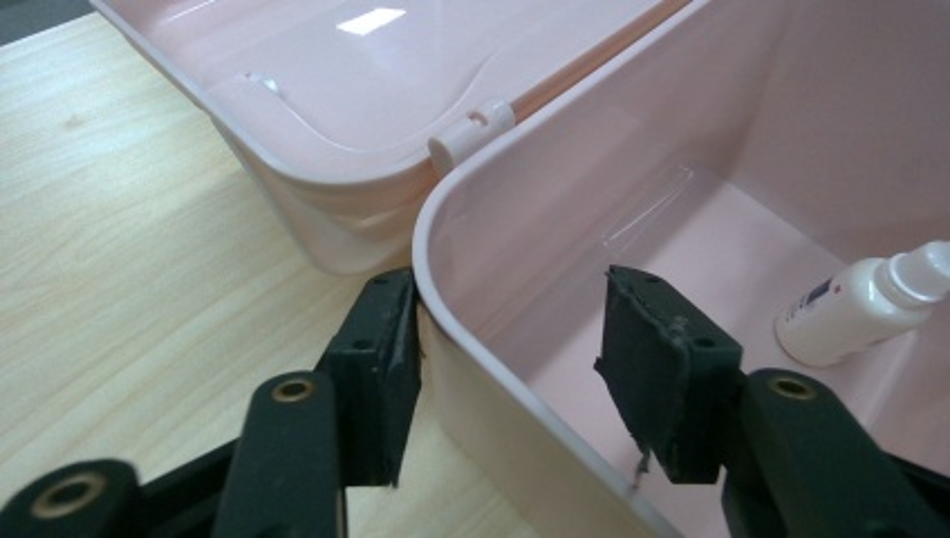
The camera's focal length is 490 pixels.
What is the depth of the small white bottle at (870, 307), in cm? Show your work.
Actual size ≈ 3.1 cm
Edge pixels: (852, 266), (884, 340)
Size in pixels = √((884 − 852)² + (340 − 266)²) = 81 px
Depth = focal length × actual size ÷ size in pixels = 490 × 3.1 ÷ 81 = 18.8 cm
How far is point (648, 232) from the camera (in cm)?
25.4
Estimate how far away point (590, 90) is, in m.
0.126
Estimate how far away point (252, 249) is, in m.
0.234
